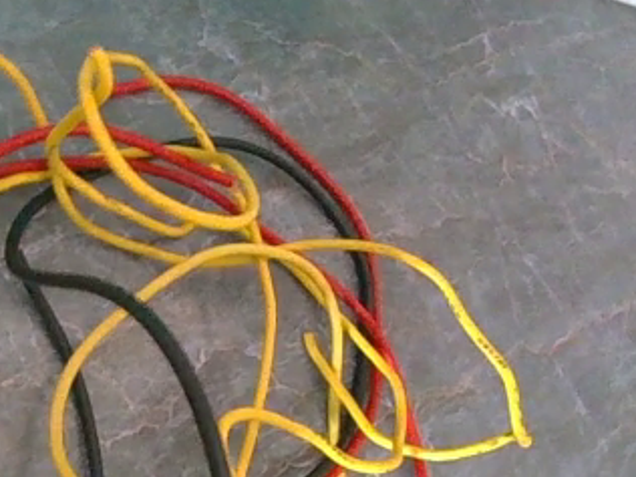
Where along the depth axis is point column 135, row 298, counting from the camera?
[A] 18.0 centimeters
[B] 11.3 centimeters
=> A
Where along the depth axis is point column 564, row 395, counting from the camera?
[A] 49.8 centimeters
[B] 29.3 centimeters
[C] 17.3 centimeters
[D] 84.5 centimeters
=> B
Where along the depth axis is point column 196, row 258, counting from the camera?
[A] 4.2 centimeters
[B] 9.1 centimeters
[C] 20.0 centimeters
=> C
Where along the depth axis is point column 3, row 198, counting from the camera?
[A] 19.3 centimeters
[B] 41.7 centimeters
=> A
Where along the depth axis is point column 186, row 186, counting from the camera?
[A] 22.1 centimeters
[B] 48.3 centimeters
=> A
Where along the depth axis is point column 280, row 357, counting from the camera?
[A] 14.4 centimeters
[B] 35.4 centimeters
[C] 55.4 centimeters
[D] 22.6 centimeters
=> D
